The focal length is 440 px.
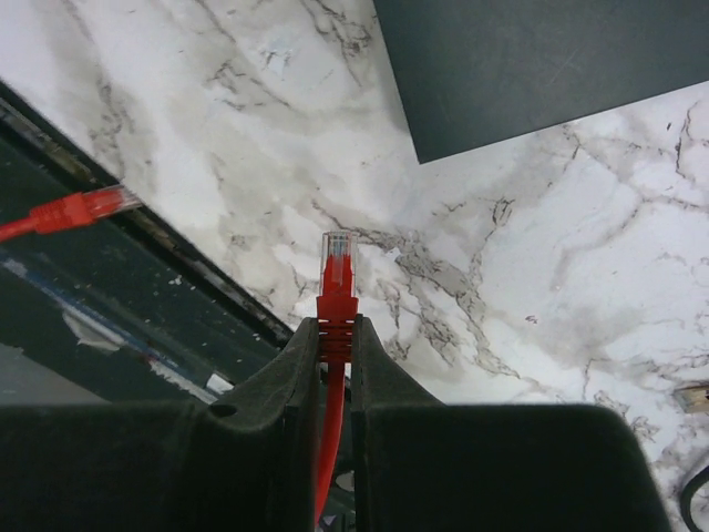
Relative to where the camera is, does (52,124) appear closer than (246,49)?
No

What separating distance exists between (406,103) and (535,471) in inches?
4.88

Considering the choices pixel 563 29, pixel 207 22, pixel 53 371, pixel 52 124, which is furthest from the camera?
pixel 53 371

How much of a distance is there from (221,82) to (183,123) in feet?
0.077

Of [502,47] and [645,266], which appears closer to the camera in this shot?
[502,47]

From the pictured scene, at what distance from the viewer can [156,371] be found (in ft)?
0.849

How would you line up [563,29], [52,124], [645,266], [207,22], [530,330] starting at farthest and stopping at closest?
[530,330]
[645,266]
[52,124]
[207,22]
[563,29]

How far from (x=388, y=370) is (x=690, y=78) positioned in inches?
4.89

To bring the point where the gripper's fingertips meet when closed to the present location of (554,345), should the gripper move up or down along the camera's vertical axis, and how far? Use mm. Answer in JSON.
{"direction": "down", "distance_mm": 22}

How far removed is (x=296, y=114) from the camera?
6.44 inches

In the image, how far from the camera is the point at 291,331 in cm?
24.0

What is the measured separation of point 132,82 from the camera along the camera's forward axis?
159mm

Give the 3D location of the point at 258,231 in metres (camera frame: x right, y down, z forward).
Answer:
(-0.045, -0.017, 0.197)

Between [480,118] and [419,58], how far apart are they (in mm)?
27

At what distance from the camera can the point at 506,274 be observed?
8.12 inches

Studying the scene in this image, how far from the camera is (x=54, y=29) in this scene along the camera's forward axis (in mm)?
149

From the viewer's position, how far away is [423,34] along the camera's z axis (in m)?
0.123

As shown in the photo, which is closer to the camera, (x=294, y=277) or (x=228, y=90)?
(x=228, y=90)

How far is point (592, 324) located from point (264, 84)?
194 millimetres

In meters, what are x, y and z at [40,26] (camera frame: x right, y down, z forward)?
(-0.109, -0.083, 0.148)

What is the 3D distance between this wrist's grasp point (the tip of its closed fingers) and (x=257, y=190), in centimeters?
7.3

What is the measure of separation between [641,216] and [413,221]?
97 mm

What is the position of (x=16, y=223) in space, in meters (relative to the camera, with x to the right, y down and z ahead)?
(-0.147, -0.019, 0.186)

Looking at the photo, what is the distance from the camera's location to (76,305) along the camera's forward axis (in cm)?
22.9

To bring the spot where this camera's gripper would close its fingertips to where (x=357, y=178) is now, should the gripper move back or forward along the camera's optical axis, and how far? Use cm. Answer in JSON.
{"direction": "forward", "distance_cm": 3.0}

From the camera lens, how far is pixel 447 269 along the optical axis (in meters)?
0.206

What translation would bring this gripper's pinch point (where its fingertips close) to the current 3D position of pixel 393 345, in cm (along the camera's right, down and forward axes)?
(2.6, 2.3, 9.1)
